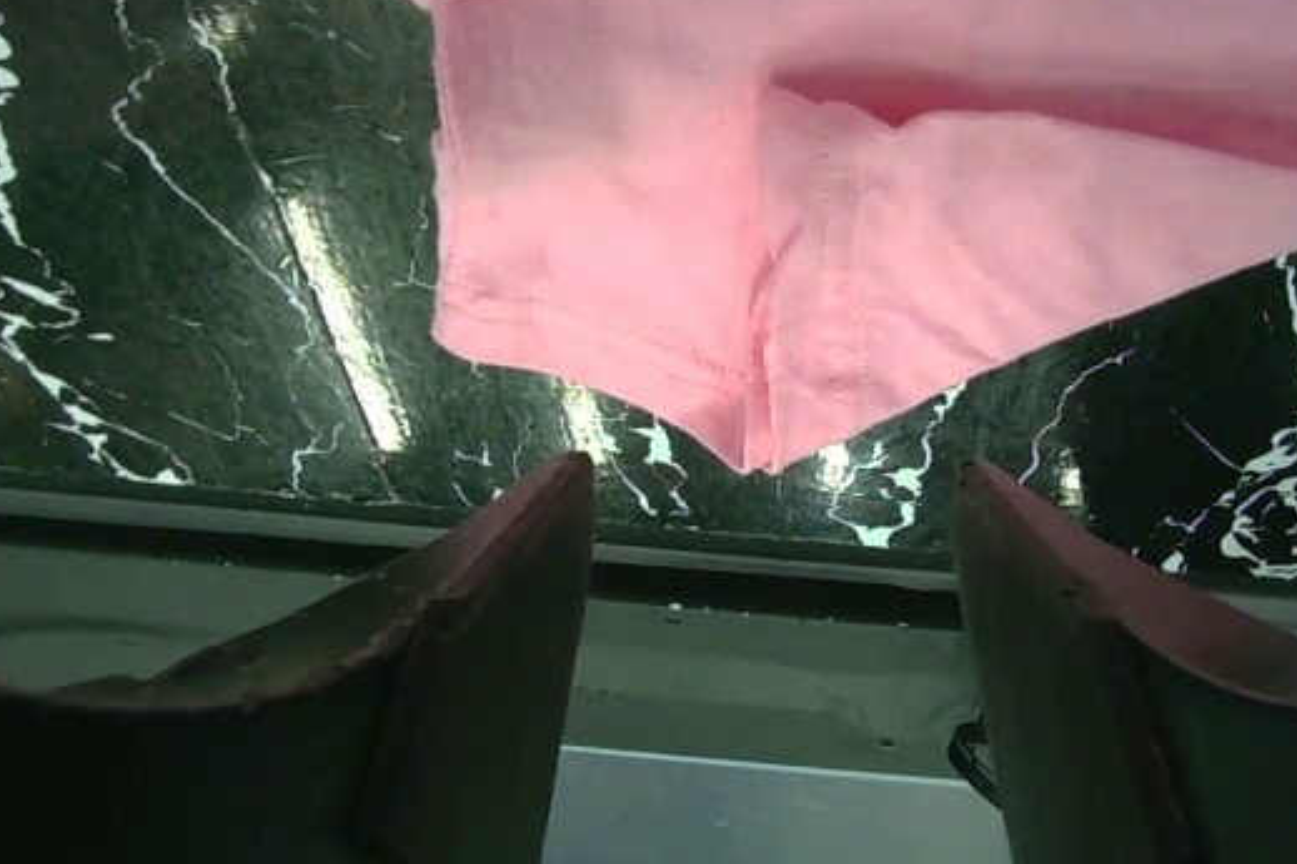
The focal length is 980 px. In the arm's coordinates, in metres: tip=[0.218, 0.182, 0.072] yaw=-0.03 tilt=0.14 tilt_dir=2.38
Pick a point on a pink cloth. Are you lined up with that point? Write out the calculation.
Pink cloth: pixel (872, 68)
Going straight down, the gripper lands at: (797, 259)
Error right in the picture ≈ 0.012 m
Error up in the picture ≈ 0.038 m
Picture right, in the arm's axes = (cos(yaw), sin(yaw)) = (cos(-0.03), sin(-0.03)) = (1.000, -0.030)
Picture up, in the arm's axes = (-sin(yaw), cos(yaw)) = (0.030, 1.000)
Move = error right * picture right + error up * picture up = 0.012 * (1.000, -0.030) + 0.038 * (0.030, 1.000) = (0.013, 0.038) m
New position = tip + move = (0.218, 0.182) + (0.013, 0.038) = (0.231, 0.220) m
Distance to move = sqrt(0.013^2 + 0.038^2) = 0.040 m
Lined up (within 0.02 m)? 0.040 >= 0.02, so no
